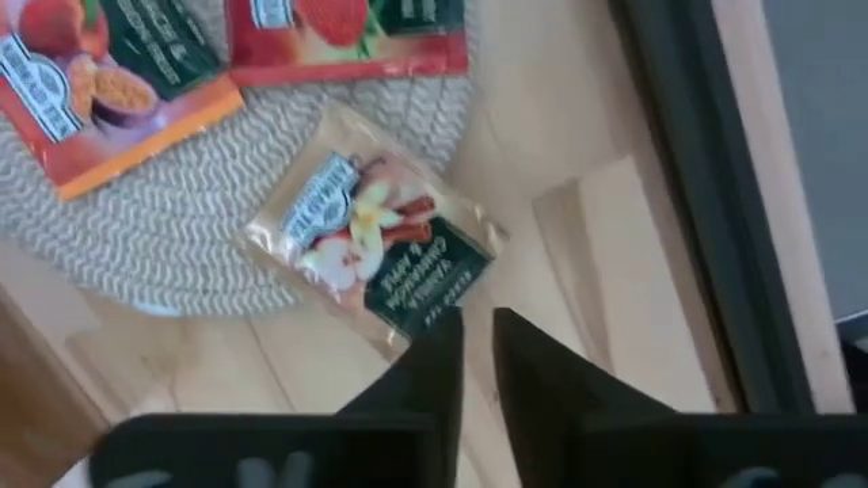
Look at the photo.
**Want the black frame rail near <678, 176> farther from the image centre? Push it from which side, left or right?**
left

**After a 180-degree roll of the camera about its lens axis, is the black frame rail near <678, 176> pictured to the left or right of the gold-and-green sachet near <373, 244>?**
left

